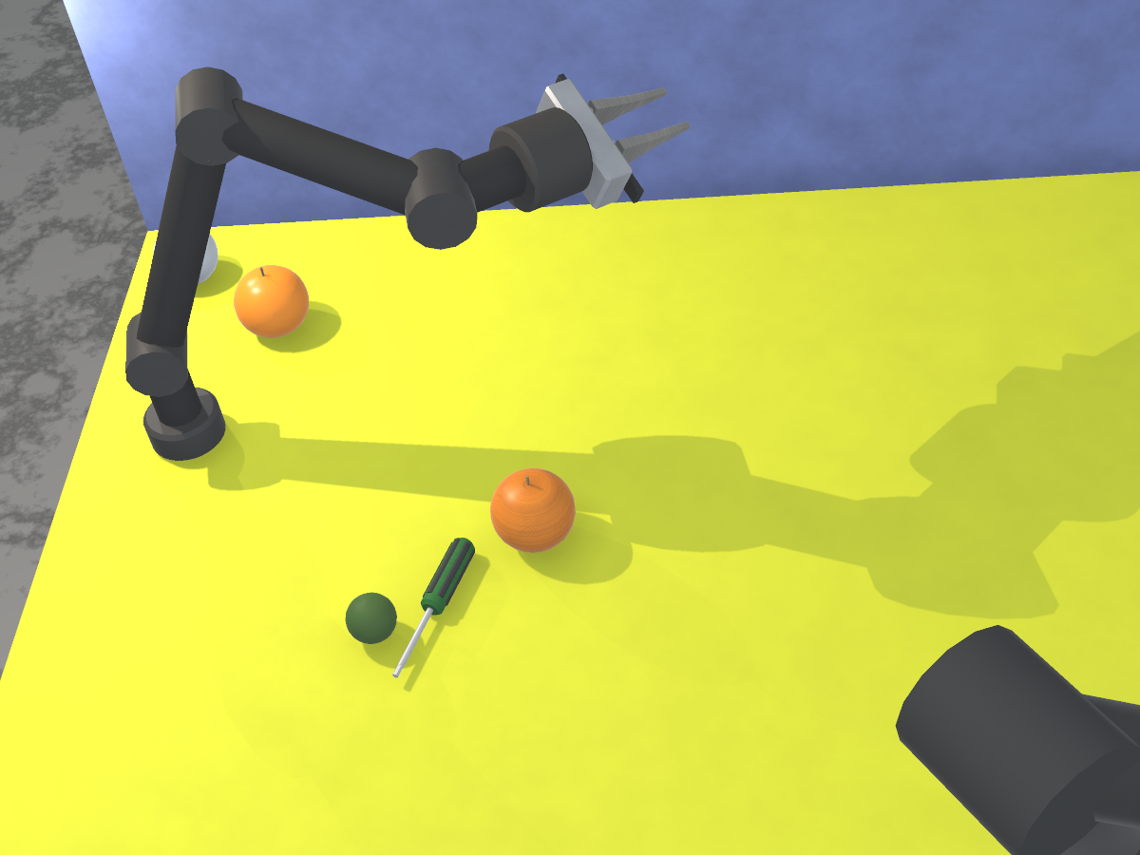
Question: Can you tell how far the spot at (452, 579) is from the camera?
[A] 19 ft
[B] 39 ft
[C] 9 ft
[D] 4 ft
Answer: D

Question: Estimate depth: the ball at (370, 617).
[A] 8 ft
[B] 4 ft
Answer: B

Question: What depth does the camera see the screwdriver at (441, 589) at?
[A] 4 ft
[B] 2 ft
[C] 3 ft
Answer: A

Question: Could you estimate how far the spot at (435, 551) is from the camera?
[A] 5 ft
[B] 27 ft
[C] 8 ft
[D] 15 ft
Answer: A

Question: From this vantage point, how far off is the spot at (1064, 761) in feet?
Answer: 2 ft

Question: Can you tell how far the spot at (541, 443) is from the camera?
[A] 5 ft
[B] 1 ft
[C] 3 ft
Answer: A

